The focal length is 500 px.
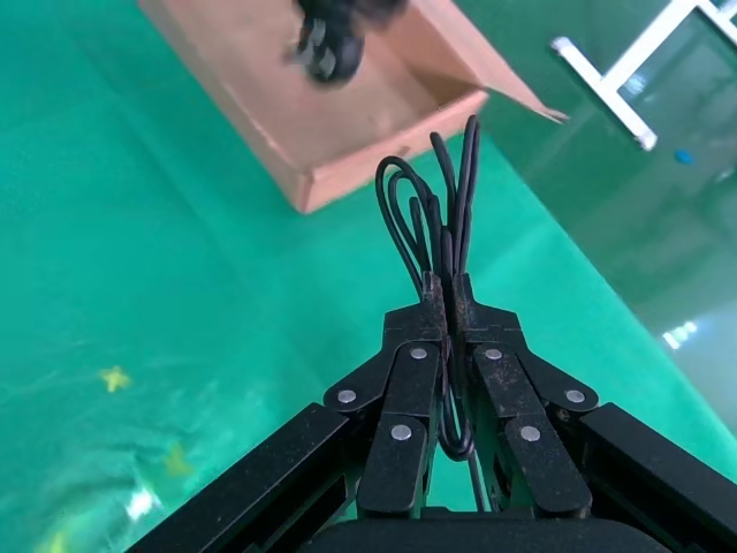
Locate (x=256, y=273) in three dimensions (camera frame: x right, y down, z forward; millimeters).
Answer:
(-73, -2, 341)

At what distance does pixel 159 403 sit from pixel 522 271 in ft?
0.902

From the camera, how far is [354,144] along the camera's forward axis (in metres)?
0.404

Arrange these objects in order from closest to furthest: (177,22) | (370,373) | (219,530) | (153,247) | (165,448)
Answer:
1. (219,530)
2. (370,373)
3. (165,448)
4. (153,247)
5. (177,22)

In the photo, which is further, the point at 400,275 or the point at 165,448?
the point at 400,275

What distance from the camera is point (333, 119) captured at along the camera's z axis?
40.9 cm

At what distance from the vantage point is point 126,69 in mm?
379

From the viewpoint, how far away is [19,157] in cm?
33.1

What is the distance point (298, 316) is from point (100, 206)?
14.1 centimetres

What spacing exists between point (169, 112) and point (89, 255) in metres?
0.122

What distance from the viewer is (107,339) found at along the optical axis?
301 millimetres

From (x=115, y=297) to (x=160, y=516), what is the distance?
0.127m

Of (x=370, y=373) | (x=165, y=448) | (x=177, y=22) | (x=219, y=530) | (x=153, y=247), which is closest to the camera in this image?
(x=219, y=530)

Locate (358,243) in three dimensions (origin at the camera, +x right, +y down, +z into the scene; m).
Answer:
(-0.006, -0.024, 0.372)

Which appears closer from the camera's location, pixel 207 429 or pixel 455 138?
pixel 207 429

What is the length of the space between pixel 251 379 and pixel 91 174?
16.9 centimetres

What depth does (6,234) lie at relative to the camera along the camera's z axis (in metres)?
0.310

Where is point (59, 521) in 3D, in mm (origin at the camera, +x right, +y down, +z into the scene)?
(-152, 121, 260)

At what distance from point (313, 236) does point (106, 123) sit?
0.518 feet

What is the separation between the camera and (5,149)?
0.331 m

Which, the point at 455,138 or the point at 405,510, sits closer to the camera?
the point at 405,510

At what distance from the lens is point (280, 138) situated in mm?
389

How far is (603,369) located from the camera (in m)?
0.379
